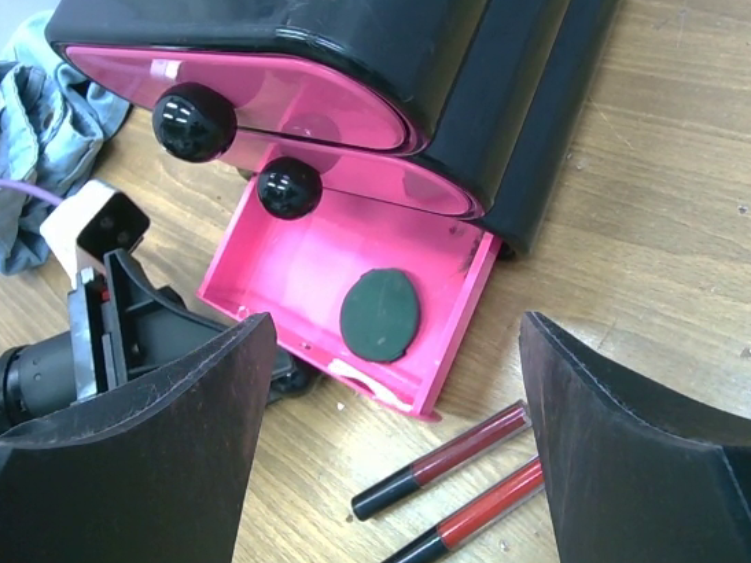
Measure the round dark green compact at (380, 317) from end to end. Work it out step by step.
True span ≈ 5.2 cm
Opposite edges: (380, 269), (380, 361)
Span in the image = 361 − 269 = 92 px
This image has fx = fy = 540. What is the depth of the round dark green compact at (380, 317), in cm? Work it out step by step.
Distance from the camera = focal length × true span / span in the image = 540 × 5.2 / 92 = 30.5 cm
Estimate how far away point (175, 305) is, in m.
0.292
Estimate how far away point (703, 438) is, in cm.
6.3
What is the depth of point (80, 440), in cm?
6.8
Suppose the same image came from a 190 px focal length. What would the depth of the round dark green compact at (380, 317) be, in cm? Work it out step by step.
Distance from the camera = focal length × true span / span in the image = 190 × 5.2 / 92 = 10.7 cm
